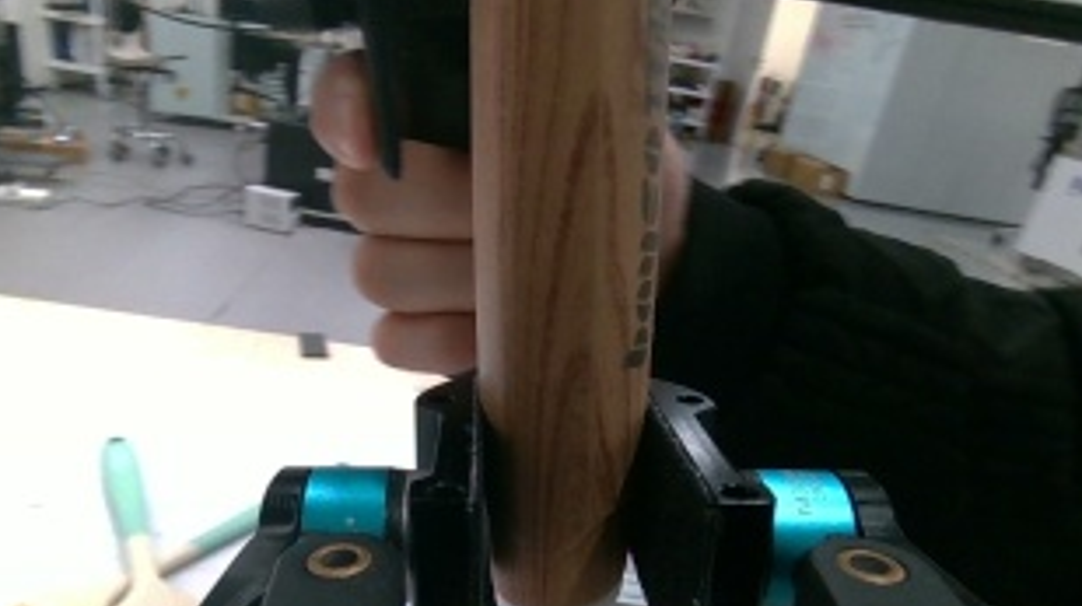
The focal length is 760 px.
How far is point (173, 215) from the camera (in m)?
3.071
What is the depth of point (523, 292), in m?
0.083
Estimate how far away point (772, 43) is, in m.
4.452
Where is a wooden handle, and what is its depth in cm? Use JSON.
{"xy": [569, 40], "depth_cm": 7.3}
